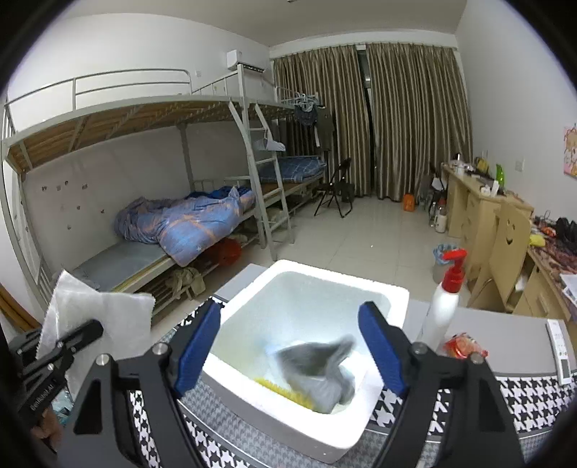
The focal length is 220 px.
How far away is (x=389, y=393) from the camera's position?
0.245 m

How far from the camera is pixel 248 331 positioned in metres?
0.239

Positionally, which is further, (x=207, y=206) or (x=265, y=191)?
(x=265, y=191)

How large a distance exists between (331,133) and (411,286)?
111.16 inches

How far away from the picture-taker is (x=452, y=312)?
8.25 inches

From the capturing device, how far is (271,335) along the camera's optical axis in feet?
0.913

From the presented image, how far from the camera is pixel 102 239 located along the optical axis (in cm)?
154.0

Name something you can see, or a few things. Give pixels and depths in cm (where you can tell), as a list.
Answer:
- box [382, 295]: 22.0 cm
- limp grey cloth [316, 370]

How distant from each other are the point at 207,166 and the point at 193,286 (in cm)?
169.6

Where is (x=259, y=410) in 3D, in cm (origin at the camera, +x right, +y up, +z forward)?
(-2.2, -11.9, 12.5)

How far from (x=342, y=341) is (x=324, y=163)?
3.600 metres

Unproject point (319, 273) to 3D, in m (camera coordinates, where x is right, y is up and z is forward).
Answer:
(0.037, -0.034, 0.267)

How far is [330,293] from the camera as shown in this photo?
25.7cm

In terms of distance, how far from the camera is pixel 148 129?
67.39 inches

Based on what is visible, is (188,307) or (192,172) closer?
(188,307)

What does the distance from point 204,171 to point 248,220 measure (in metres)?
0.914

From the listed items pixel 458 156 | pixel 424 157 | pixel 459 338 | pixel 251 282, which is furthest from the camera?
pixel 424 157

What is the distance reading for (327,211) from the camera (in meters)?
3.126
